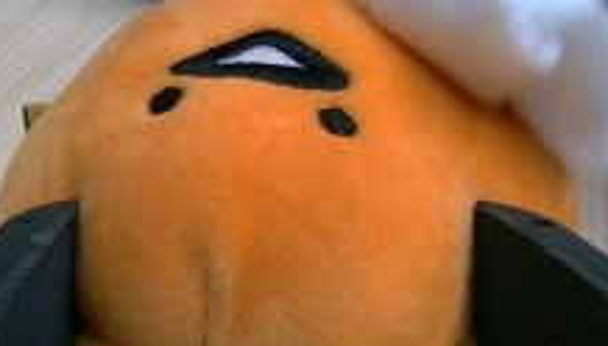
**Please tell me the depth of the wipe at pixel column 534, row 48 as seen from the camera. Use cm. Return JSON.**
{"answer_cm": 10.6}

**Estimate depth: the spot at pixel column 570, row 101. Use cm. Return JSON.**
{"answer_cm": 10.9}

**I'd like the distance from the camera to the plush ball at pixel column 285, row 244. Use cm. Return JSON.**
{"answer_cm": 7.6}

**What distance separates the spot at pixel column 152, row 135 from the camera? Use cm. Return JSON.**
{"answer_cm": 8.2}

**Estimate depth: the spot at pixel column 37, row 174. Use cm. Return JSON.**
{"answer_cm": 8.8}

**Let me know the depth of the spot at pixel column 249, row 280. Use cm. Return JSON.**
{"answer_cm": 7.4}

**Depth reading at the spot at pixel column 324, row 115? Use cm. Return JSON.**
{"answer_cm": 9.3}

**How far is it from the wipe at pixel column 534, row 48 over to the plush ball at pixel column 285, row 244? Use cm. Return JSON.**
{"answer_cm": 5.7}

